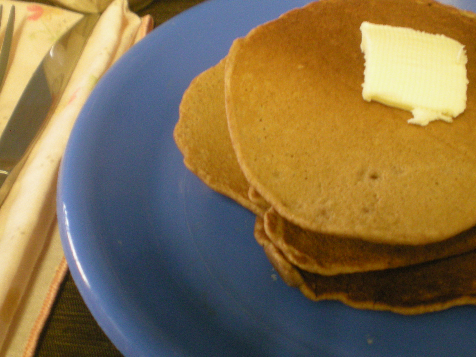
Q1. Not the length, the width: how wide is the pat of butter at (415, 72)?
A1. It measures about 1.1in.

